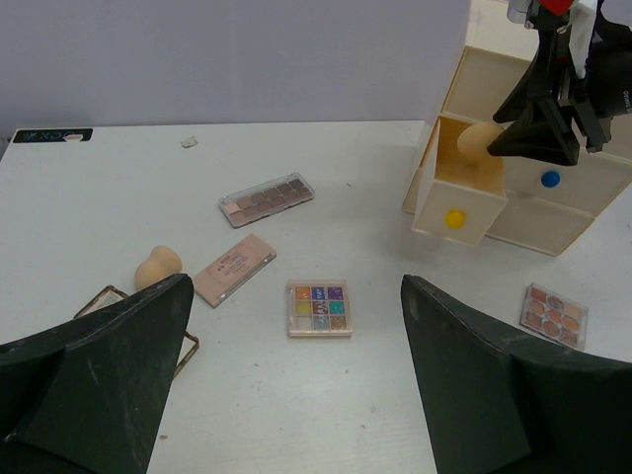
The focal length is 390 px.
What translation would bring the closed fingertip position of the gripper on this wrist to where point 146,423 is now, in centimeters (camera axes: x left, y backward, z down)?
(4.2, 3.8, 3.6)

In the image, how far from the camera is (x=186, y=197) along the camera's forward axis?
546 millimetres

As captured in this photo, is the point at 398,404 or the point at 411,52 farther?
the point at 411,52

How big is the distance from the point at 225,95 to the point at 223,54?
66 millimetres

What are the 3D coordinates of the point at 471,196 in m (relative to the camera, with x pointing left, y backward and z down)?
(-0.160, -0.378, -0.044)

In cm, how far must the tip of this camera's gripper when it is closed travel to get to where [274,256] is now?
34.2

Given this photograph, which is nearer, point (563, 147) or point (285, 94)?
point (563, 147)

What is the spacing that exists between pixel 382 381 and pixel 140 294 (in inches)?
13.34

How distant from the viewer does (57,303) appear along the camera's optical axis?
42.5cm

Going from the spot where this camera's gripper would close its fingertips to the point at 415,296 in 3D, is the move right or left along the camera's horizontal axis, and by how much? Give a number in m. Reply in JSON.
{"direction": "right", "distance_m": 0.042}

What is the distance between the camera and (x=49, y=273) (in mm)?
449

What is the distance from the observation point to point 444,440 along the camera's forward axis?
103 mm

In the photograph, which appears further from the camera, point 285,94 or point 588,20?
point 285,94

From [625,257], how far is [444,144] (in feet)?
1.090

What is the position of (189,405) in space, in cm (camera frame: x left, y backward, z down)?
(11.5, -37.0, 15.8)

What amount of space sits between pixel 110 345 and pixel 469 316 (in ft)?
0.291

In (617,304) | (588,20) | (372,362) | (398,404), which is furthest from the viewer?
(617,304)

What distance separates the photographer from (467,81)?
16.24 inches

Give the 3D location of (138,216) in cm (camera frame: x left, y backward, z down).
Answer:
(22.7, -51.6, -3.2)

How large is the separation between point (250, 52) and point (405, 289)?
1.805 ft

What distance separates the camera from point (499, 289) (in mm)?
493

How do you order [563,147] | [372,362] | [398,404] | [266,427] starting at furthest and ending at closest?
[372,362] > [398,404] > [266,427] > [563,147]

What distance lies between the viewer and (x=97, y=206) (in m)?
0.521

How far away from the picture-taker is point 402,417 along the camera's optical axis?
0.381 meters

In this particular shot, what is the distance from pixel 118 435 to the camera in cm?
9.6

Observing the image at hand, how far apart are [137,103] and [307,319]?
44.9cm

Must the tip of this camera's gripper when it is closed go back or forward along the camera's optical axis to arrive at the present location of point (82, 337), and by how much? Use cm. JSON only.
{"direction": "back", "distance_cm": 6.4}
